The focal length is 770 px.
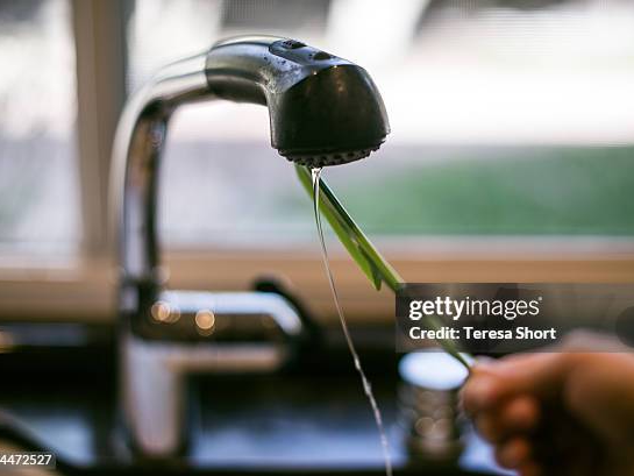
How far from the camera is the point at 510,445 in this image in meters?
0.53

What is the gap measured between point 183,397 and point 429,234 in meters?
0.36

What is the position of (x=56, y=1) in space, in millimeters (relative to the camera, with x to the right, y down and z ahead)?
(-296, -269, 885)

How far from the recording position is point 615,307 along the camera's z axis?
55 cm

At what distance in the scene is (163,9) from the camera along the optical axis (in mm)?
874

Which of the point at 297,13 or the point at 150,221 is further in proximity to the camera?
the point at 297,13

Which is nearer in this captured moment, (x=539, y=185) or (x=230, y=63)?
(x=230, y=63)

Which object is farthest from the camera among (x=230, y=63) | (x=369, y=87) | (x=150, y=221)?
(x=150, y=221)

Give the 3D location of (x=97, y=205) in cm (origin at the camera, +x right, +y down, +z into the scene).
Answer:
(-26, -4, 93)

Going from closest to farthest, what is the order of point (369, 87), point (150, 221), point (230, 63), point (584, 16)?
point (369, 87) < point (230, 63) < point (150, 221) < point (584, 16)

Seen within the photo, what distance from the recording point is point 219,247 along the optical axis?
3.04 feet

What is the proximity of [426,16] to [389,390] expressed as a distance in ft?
1.34

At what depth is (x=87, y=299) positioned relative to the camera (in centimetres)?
91

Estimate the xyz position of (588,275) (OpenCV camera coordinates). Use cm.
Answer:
(30, 4, 84)

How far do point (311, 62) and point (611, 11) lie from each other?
56 centimetres

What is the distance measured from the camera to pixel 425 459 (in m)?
0.69

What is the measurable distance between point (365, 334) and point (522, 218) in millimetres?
233

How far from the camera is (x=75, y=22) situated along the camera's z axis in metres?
0.88

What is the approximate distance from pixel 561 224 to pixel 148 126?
19.7 inches

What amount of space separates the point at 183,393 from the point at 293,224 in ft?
0.98

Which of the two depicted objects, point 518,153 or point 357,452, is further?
point 518,153

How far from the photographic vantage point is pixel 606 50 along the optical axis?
2.68 feet

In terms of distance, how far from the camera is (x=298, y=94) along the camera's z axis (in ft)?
1.23
